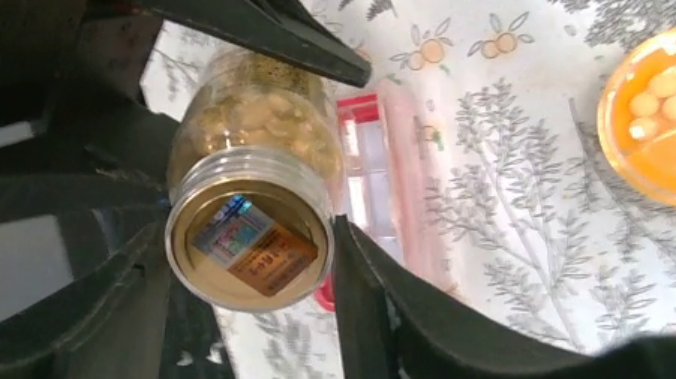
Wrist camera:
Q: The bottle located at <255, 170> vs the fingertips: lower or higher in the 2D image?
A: higher
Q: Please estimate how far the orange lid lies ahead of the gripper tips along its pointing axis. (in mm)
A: about 94 mm
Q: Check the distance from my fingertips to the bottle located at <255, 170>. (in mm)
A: about 25 mm
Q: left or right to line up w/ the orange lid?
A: right
